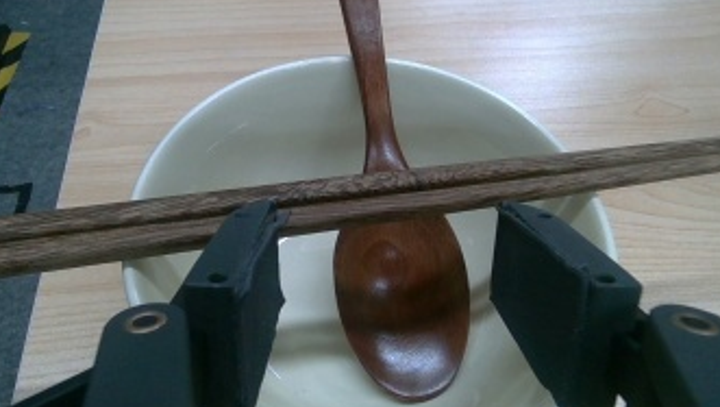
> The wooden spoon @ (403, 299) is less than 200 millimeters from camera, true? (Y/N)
Y
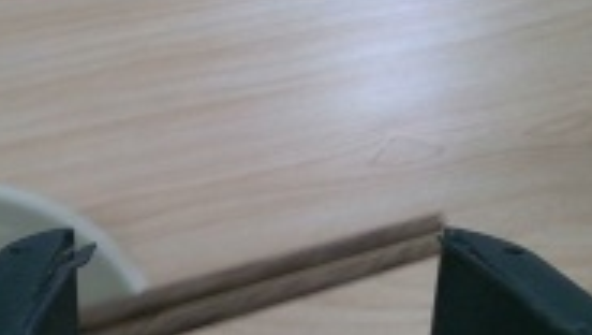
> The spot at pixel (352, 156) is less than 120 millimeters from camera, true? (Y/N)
N
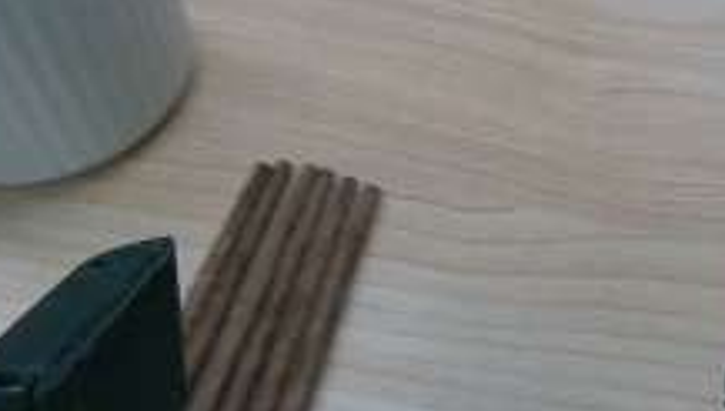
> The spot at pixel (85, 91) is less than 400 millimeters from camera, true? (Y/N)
Y
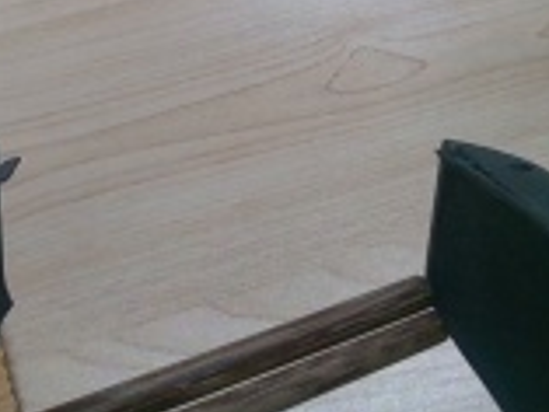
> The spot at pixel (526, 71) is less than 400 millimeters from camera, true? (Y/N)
Y
